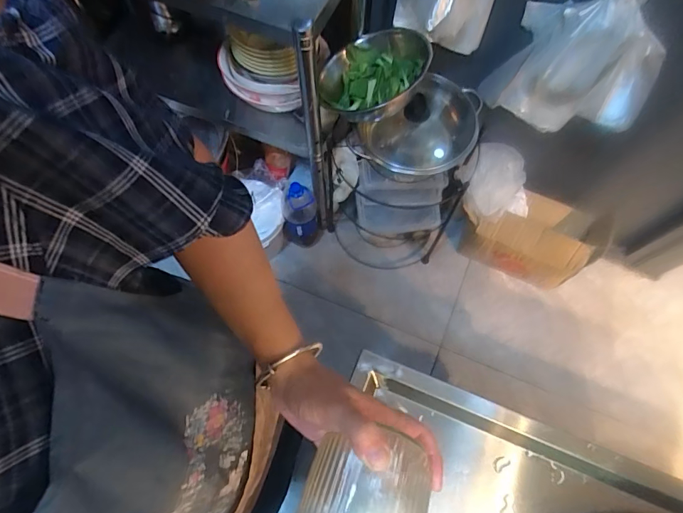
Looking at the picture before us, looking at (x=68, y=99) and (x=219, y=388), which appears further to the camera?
(x=219, y=388)

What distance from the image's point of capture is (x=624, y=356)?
1238 millimetres

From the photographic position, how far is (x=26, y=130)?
165mm

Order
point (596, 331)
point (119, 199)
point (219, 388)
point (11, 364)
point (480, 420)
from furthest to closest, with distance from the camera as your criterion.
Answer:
point (596, 331) > point (480, 420) > point (219, 388) > point (119, 199) > point (11, 364)

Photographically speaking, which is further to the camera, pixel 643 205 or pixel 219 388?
pixel 643 205

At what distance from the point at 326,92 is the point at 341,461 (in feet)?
2.733

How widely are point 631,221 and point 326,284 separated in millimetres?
875

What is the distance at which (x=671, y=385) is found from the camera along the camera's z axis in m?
1.201

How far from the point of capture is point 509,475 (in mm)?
464

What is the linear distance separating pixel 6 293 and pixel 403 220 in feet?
3.414

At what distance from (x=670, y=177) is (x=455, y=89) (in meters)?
0.574

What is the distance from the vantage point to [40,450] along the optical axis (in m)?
0.173

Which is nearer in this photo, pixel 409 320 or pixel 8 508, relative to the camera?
pixel 8 508

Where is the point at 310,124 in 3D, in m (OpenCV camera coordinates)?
(-0.068, -0.287, 0.928)

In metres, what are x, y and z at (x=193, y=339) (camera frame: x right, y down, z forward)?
(-0.112, 0.063, 0.317)

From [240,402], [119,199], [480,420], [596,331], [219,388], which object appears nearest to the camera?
[119,199]

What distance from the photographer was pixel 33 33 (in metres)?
0.197

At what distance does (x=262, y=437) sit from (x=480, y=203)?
2.755 feet

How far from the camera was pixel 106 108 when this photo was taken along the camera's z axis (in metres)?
0.215

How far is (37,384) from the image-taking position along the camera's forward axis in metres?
0.174

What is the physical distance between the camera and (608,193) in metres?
1.126

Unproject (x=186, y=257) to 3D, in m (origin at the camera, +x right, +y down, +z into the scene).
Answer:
(-0.114, 0.001, 0.308)

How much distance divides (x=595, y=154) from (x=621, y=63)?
1.108ft
